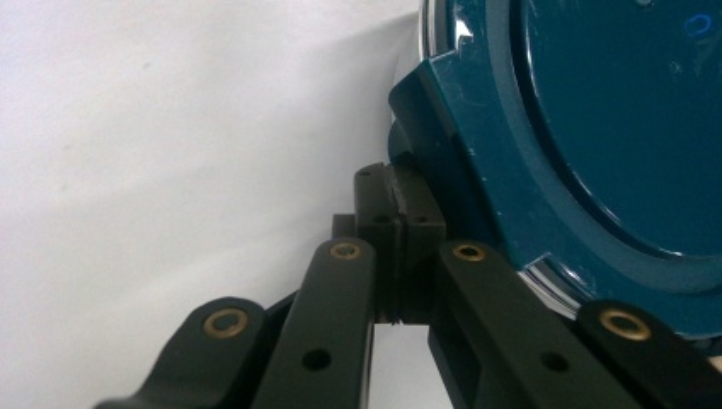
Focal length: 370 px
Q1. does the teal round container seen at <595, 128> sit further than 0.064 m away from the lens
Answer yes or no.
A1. yes

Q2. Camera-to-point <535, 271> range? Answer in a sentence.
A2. Seen from the camera, point <535, 271> lies at a depth of 0.089 m.

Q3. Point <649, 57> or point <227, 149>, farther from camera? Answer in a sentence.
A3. Ranking point <649, 57> and point <227, 149> by depth, the farther comes out as point <227, 149>.

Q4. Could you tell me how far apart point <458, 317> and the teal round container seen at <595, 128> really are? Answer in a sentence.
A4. The distance from point <458, 317> to the teal round container seen at <595, 128> is 0.066 m.

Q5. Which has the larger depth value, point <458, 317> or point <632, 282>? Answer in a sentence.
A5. For point <458, 317> versus point <632, 282>, the deeper object is point <632, 282>.

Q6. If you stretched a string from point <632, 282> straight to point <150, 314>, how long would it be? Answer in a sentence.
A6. The 3D distance between point <632, 282> and point <150, 314> comes to 0.136 m.

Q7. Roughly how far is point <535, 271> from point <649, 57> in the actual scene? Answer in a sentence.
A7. The 3D distance between point <535, 271> and point <649, 57> comes to 0.068 m.

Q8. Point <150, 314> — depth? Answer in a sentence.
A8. The z-distance from the camera to point <150, 314> is 0.112 m.

